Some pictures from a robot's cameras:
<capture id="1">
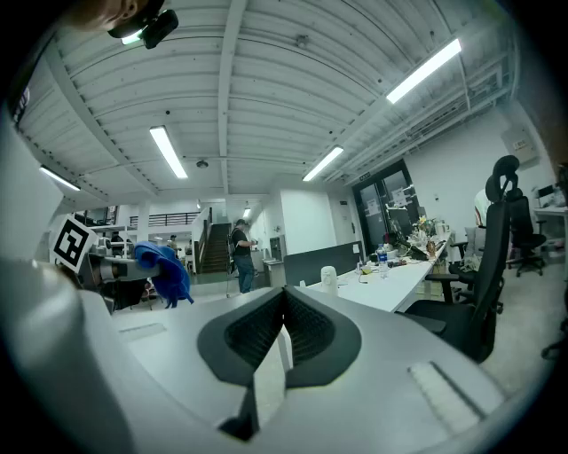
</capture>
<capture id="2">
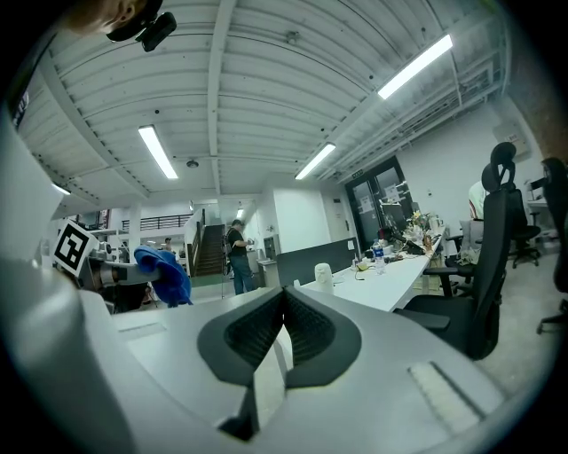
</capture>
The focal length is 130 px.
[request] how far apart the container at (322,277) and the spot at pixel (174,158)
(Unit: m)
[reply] 2.90 m.
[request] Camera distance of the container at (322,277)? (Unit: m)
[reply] 0.48 m.
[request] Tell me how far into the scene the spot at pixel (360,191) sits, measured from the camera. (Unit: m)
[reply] 3.84 m.
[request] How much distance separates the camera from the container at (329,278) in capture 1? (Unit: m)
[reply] 0.51 m.
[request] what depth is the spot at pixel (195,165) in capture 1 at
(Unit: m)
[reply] 2.43 m.
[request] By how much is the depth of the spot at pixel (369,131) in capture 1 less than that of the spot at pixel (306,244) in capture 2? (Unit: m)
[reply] 1.13 m.
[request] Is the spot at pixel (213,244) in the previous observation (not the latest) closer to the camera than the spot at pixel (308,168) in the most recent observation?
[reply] No.
